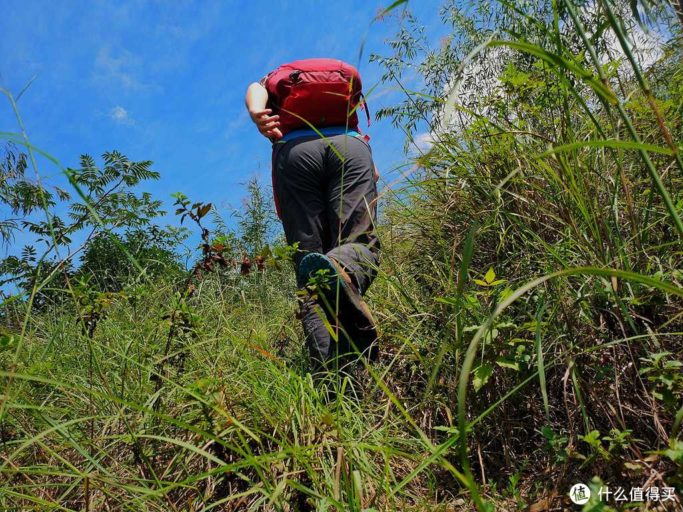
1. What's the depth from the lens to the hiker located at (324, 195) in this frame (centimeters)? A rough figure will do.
Approximately 202 centimeters.
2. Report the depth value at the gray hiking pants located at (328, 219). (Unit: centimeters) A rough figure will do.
204 centimeters.
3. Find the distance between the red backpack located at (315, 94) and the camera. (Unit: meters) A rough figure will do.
Around 1.99 meters.
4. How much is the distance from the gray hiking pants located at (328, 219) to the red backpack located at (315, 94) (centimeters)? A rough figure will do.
It comes to 43 centimeters.
